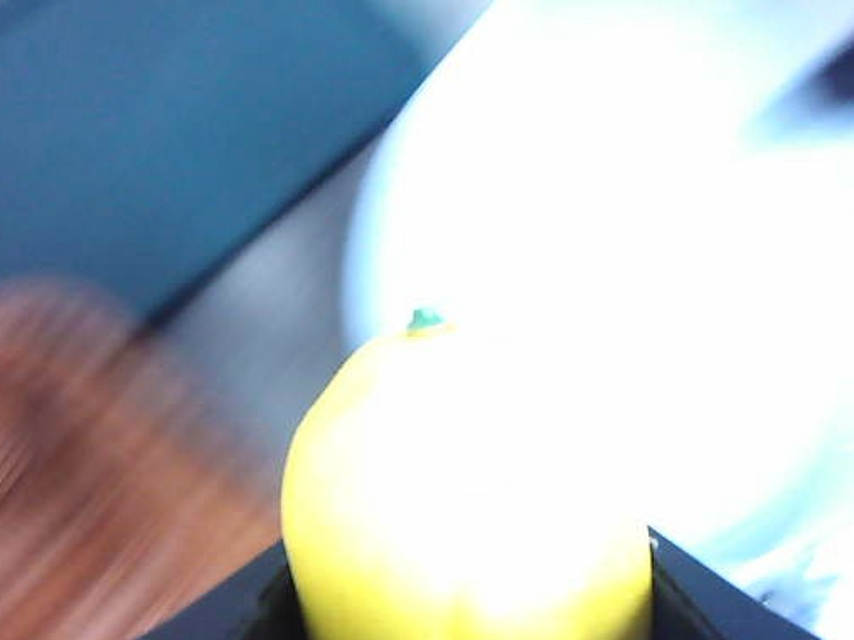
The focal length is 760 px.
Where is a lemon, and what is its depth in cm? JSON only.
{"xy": [469, 568], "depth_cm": 9.4}
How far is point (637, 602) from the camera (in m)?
0.108
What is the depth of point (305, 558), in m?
0.104
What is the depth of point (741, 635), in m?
0.099
